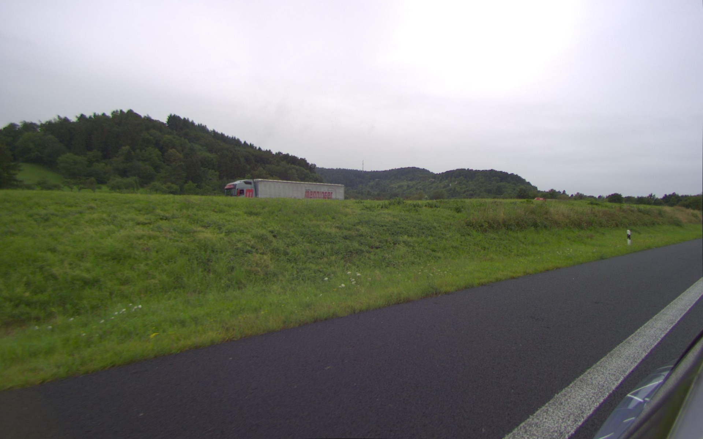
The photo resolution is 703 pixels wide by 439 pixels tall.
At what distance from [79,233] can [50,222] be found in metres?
1.47

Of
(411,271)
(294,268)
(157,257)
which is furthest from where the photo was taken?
(411,271)

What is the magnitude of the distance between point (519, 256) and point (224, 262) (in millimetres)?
11307

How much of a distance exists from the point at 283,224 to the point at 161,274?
534 centimetres

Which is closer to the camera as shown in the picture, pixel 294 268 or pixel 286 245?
pixel 294 268

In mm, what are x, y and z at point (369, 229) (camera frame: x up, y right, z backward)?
(-503, 838, -13225)

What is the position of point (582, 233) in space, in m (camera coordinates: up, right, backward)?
(-1.08, 14.88, -22.93)

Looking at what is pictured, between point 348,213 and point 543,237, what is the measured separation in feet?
35.2

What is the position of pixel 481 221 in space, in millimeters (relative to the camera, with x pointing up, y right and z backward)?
(-302, 6590, -17746)

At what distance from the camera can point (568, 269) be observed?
1050 centimetres

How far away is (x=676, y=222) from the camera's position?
47.3 metres

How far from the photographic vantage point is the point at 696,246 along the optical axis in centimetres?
2039

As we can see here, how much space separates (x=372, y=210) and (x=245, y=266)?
992 cm

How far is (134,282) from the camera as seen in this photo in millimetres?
6896

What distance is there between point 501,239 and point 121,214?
1527 cm

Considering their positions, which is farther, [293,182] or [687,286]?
[293,182]

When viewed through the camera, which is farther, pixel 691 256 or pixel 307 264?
pixel 691 256

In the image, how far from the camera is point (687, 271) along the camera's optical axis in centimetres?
1023

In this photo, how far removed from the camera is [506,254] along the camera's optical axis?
14698 millimetres

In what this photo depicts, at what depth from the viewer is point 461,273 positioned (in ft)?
30.8

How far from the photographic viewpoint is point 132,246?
818cm

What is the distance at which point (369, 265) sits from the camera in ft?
33.9

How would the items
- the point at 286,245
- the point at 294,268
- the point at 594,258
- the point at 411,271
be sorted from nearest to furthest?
the point at 294,268 < the point at 411,271 < the point at 286,245 < the point at 594,258
